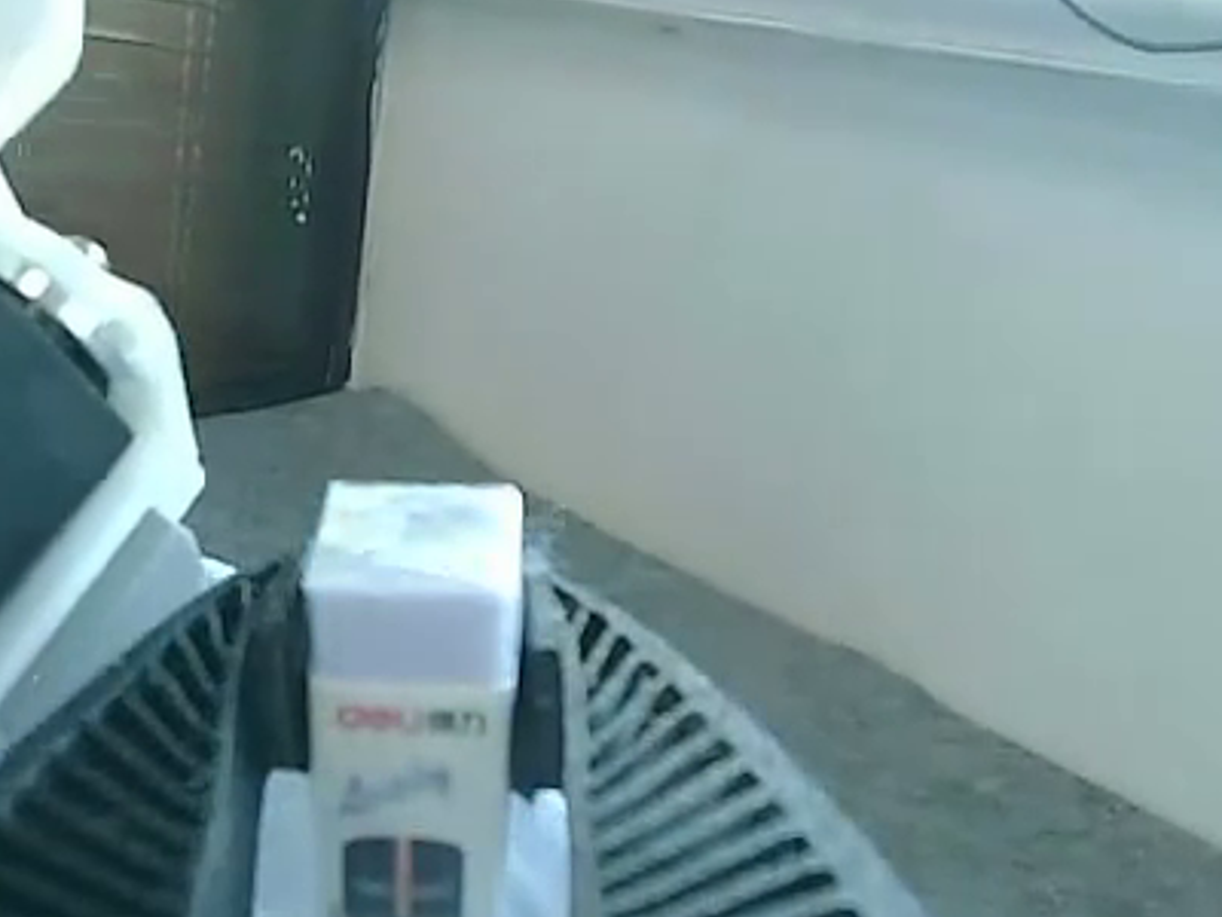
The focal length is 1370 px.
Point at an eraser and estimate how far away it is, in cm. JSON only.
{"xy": [404, 790], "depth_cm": 11.9}
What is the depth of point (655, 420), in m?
0.627
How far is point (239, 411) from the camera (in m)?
0.756
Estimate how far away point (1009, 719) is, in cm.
52.0
